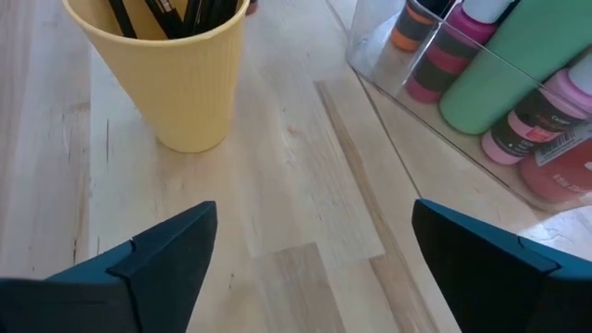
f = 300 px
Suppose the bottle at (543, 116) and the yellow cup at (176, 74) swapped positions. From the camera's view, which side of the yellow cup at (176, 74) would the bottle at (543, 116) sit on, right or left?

left

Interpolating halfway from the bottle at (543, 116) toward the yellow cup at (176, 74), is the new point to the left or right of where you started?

left

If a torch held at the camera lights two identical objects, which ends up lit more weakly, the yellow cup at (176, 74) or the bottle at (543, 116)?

the bottle

